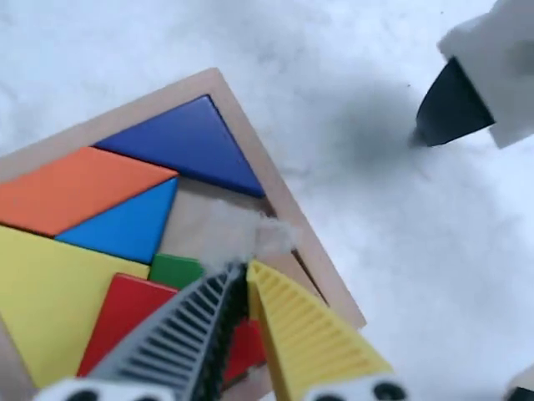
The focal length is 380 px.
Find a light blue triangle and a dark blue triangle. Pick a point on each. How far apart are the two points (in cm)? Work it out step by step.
Light blue triangle: at (129, 225), depth ≈ 13.7 cm
Dark blue triangle: at (196, 137), depth ≈ 15.0 cm
Difference across the image ≈ 4.1 cm
Depth difference = 15.0 − 13.7 = 1.3 cm
Total distance = √(difference across the image² + depth difference²) = √(4.1² + 1.3²) = 4.3 cm
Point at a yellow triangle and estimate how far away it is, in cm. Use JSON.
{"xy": [51, 292], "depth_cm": 12.9}
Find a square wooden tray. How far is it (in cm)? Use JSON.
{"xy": [289, 224], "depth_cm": 15.0}
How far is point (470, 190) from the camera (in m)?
0.17
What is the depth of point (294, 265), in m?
0.15
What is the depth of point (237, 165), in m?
0.15
